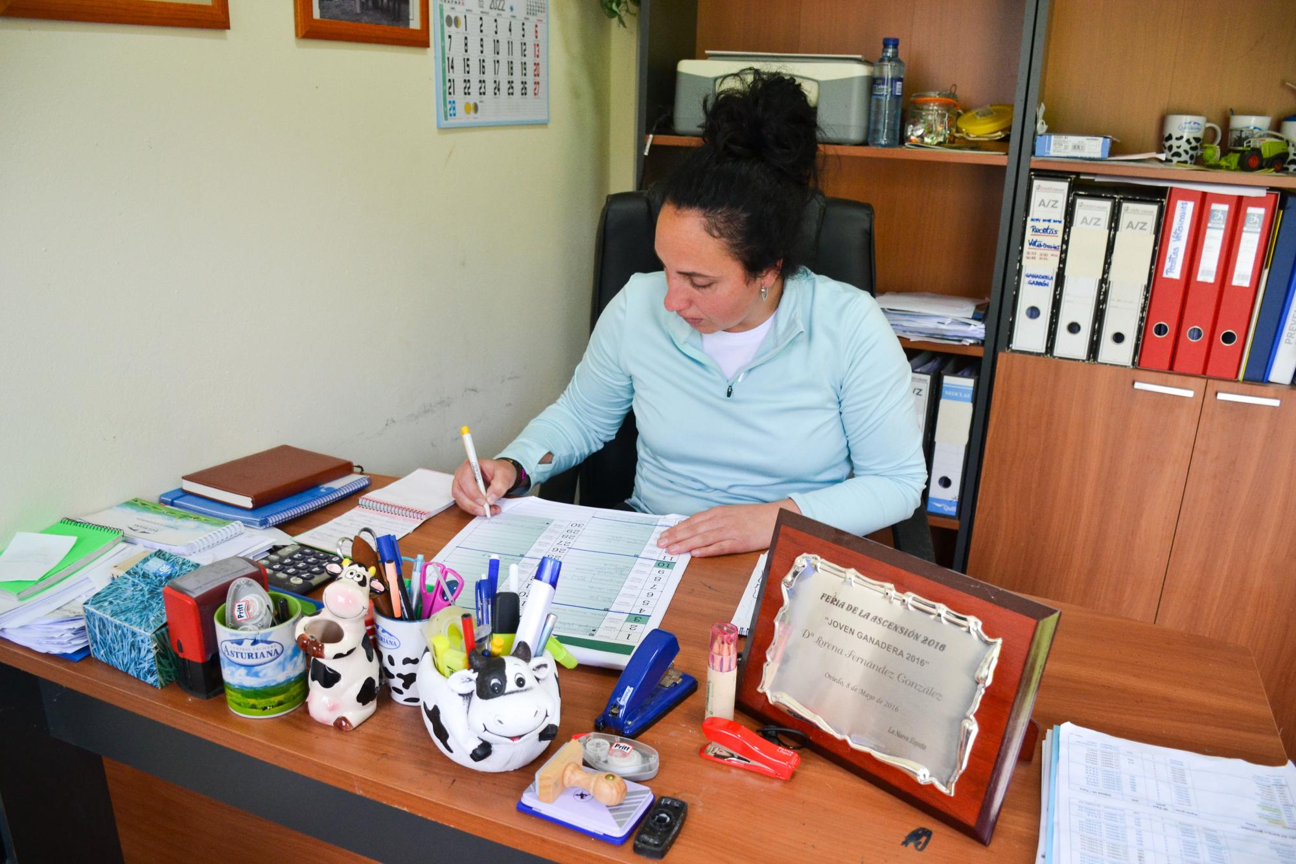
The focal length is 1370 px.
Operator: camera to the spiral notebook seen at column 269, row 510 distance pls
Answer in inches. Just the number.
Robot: 68.6
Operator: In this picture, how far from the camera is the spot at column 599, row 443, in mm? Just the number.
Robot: 2105
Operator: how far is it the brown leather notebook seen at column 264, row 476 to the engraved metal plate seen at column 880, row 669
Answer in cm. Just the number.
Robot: 90.5
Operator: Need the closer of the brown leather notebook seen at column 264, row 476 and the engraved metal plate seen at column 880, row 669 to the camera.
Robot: engraved metal plate
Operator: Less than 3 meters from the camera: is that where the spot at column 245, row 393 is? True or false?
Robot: True
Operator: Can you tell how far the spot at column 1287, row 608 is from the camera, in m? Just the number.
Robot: 2.345
